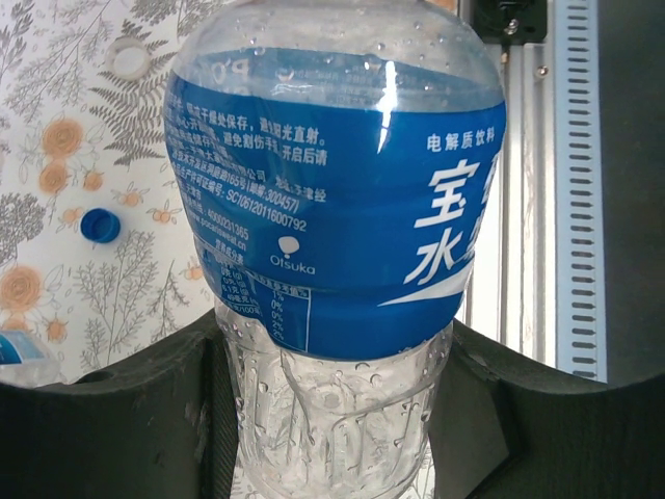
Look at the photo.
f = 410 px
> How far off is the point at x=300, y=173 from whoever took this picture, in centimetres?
The point at x=300, y=173 lies at roughly 5.7 cm from the camera.
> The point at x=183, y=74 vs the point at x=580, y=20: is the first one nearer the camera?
yes
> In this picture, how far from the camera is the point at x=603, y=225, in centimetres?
The distance between the lens and the point at x=603, y=225 is 35.2 cm.
